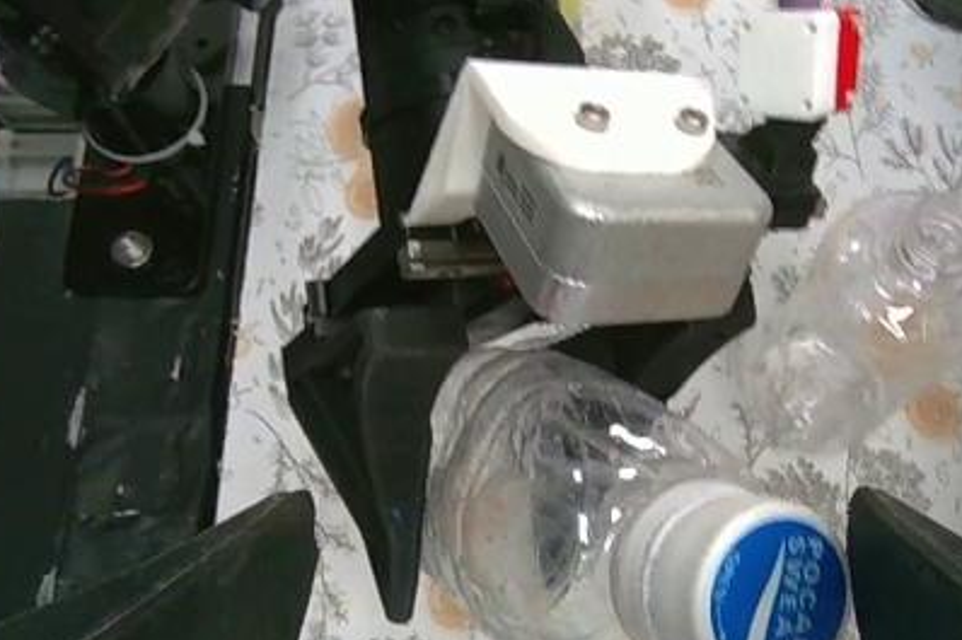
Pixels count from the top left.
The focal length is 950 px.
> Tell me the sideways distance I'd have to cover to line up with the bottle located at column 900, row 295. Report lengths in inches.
4 inches right
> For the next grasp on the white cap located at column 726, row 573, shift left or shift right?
Right
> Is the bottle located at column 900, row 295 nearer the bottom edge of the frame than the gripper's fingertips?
No
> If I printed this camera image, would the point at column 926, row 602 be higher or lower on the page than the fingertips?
Lower
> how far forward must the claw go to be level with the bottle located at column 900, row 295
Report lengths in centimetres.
16 centimetres
